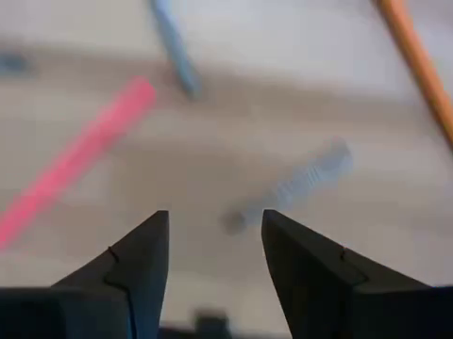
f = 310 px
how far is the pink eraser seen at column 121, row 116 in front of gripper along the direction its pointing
Approx. 0.086 m
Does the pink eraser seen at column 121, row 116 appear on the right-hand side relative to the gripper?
Nope
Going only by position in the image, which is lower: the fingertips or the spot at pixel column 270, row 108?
The fingertips
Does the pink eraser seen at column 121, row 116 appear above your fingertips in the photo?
Yep
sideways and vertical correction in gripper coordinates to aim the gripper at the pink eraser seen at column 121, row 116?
Left by 0.051 m and up by 0.025 m
